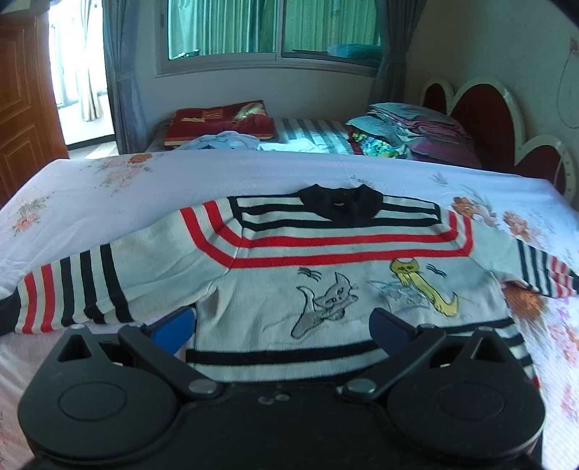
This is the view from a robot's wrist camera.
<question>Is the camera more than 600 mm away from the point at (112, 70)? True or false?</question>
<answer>true</answer>
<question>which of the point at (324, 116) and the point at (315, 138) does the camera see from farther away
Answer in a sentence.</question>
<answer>Of the point at (324, 116) and the point at (315, 138), the more distant from the viewpoint is the point at (324, 116).</answer>
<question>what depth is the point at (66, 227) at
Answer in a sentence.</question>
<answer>The point at (66, 227) sits 363 mm from the camera.</answer>
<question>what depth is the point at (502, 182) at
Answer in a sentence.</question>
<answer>The distance between the lens and the point at (502, 182) is 589 mm.</answer>
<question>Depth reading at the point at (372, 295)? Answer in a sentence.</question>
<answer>From where the picture was taken, the point at (372, 295) is about 314 mm away.</answer>
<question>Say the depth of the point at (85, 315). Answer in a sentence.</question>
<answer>The distance between the lens and the point at (85, 315) is 249 mm.</answer>
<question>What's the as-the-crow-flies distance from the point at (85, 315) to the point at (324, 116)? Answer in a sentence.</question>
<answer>A string stretched from the point at (85, 315) to the point at (324, 116) would measure 1936 mm.</answer>
